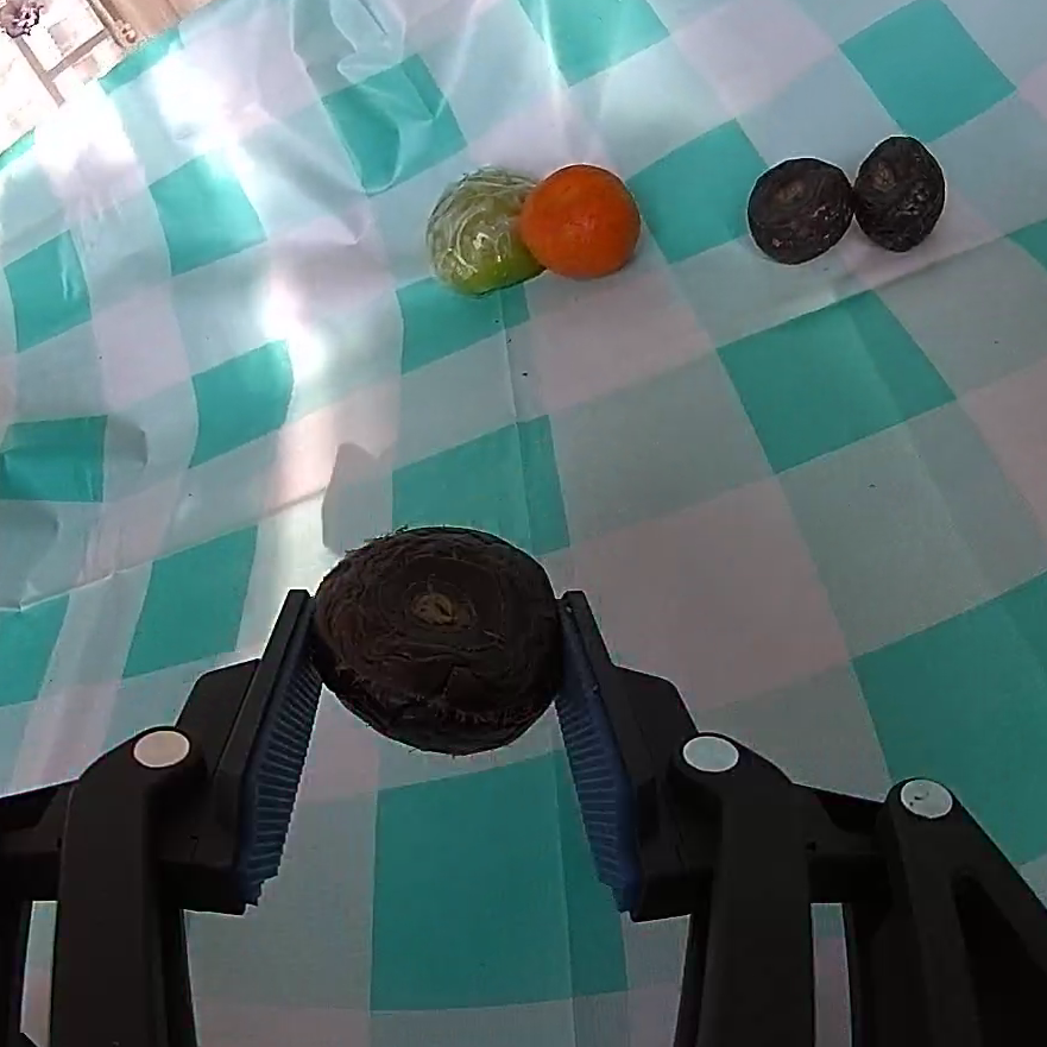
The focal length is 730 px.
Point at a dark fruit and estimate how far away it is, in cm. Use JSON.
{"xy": [437, 649], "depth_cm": 10.4}
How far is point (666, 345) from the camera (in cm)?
22.8
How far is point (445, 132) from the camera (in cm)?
32.7
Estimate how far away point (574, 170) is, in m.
0.259
